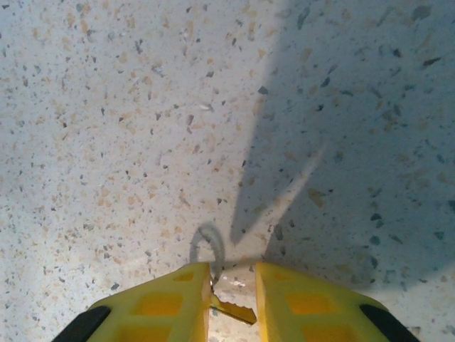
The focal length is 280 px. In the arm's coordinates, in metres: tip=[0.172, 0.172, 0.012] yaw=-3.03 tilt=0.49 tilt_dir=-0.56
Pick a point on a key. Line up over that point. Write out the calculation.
Key: pixel (234, 308)
Where the gripper would land: (237, 271)
Error right in the picture ≈ -0.002 m
Error up in the picture ≈ -0.015 m
Picture right, in the arm's axes = (cos(yaw), sin(yaw)) = (cos(-3.03), sin(-3.03)) = (-0.994, -0.111)
Picture up, in the arm's axes = (-sin(yaw), cos(yaw)) = (0.111, -0.994)
Move = error right × picture right + error up × picture up = -0.002 × (-0.994, -0.111) + (-0.015) × (0.111, -0.994) = (0.000, 0.015) m
Goal = tip + move = (0.172, 0.172) + (0.000, 0.015) = (0.172, 0.187) m
Distance to move = √(0.000² + 0.015²) = 0.015 m
Lined up before the move (within 0.02 m)? 0.015 < 0.02, so yes
